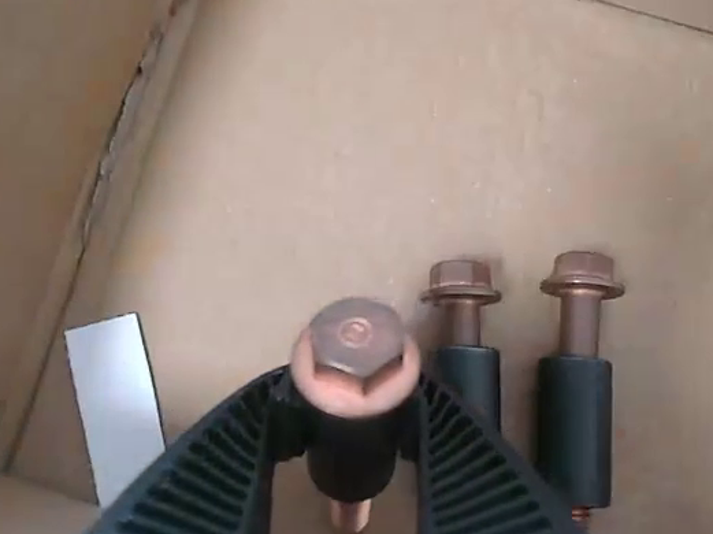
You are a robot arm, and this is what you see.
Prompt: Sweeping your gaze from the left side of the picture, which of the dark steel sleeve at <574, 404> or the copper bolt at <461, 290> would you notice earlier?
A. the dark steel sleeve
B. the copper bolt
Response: B.

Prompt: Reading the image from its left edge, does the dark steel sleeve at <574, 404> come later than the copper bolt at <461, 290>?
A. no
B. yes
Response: B.

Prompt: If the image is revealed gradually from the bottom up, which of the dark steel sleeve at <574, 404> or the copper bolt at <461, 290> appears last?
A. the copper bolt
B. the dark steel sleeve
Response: A.

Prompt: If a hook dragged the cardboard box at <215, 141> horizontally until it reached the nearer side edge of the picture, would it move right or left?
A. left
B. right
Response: A.

